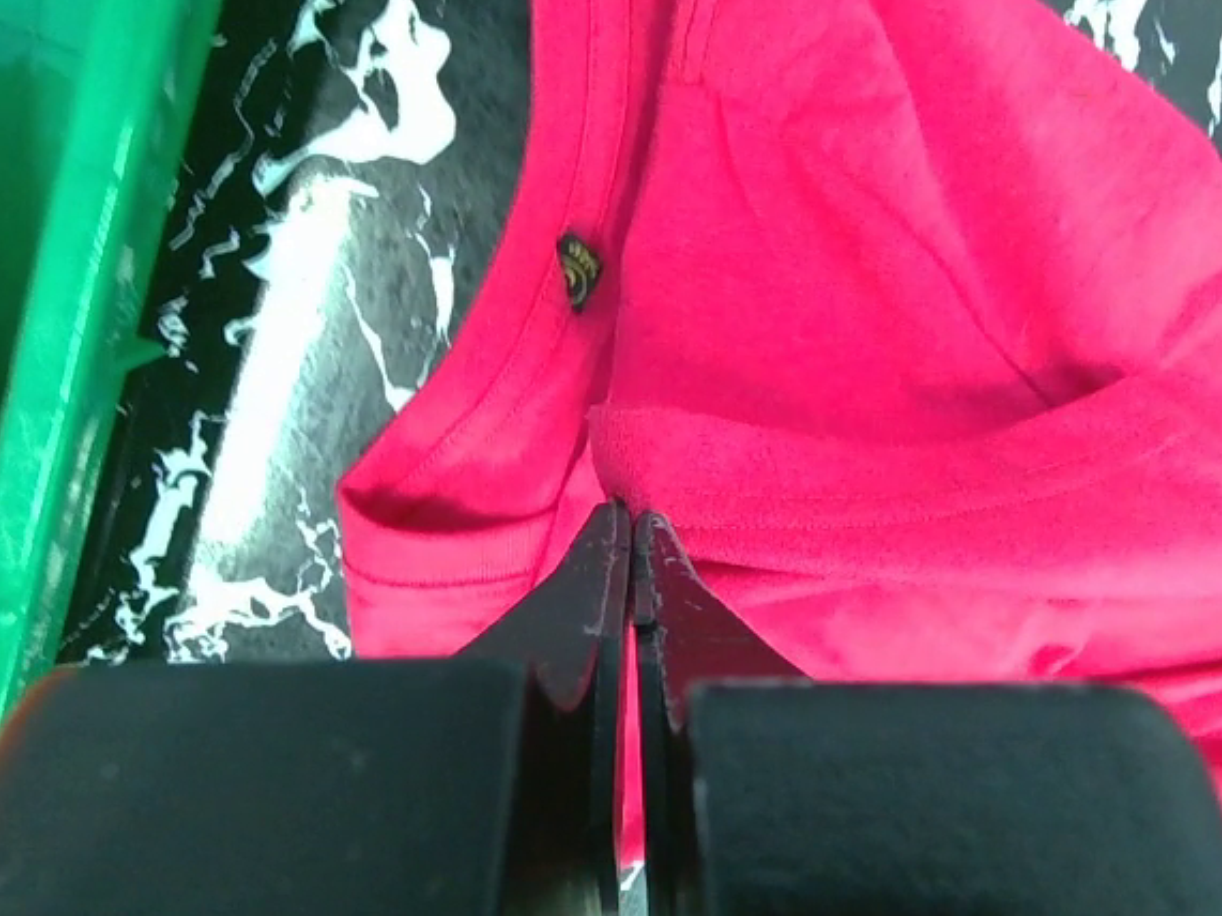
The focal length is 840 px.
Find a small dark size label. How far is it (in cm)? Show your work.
Pixel: (583, 268)
Edges: (574, 236), (588, 299)
Span in the image = √((588 - 574)² + (299 - 236)²) = 65 px
Real span ≈ 1.5 cm
Depth = focal length × real span / span in the image = 840 × 1.5 / 65 = 19.4 cm
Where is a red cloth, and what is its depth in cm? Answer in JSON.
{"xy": [949, 345], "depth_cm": 20.7}
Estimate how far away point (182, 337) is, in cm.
20.2
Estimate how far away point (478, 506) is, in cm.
20.7
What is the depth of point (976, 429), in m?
0.211
